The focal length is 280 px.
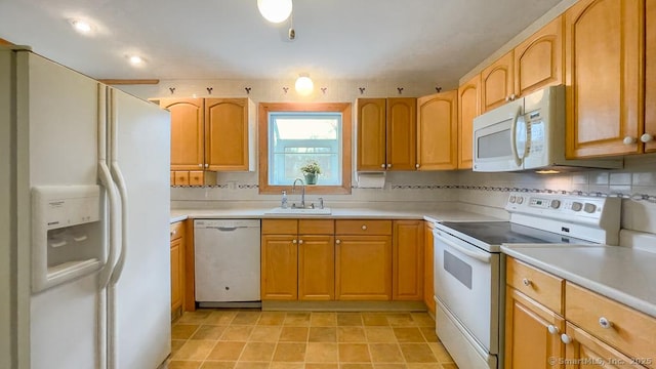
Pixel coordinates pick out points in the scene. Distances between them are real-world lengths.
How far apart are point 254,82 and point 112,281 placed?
2450mm

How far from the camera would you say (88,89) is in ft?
3.67

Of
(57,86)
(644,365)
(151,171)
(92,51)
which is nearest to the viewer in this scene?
(644,365)

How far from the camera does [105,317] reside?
1212 mm

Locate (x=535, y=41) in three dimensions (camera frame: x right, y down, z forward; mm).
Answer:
(1173, -808, 1595)

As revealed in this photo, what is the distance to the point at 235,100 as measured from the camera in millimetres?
2811

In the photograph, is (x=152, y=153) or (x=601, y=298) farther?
(x=152, y=153)

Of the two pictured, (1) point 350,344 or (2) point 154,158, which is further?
(1) point 350,344

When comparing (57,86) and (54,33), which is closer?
(57,86)

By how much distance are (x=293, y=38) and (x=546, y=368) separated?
2.30 meters

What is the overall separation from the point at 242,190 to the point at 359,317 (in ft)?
5.81

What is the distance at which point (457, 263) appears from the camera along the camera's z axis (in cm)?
180

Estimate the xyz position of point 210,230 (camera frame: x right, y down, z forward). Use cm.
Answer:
(-105, 41, 253)

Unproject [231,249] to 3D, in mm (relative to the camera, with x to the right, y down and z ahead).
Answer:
(-866, 582, 2523)

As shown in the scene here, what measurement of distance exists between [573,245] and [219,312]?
102 inches

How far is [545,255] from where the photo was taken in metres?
1.24

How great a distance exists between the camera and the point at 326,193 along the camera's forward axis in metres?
3.11

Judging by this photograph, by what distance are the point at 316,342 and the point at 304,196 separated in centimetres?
147

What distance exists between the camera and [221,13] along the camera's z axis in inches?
74.0

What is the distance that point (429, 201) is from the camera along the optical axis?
10.2 ft

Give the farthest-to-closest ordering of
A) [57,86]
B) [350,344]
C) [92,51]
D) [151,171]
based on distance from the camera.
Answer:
[92,51]
[350,344]
[151,171]
[57,86]

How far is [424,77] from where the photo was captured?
3008mm

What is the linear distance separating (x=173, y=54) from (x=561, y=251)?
10.2 feet
